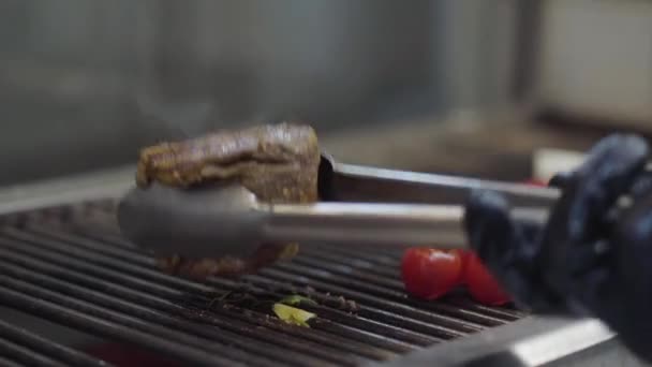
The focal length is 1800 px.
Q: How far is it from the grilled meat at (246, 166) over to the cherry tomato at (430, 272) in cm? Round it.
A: 14
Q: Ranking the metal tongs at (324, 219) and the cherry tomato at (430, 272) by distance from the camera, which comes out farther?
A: cherry tomato
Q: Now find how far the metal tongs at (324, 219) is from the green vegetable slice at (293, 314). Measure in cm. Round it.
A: 15
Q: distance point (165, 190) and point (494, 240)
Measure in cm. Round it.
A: 19
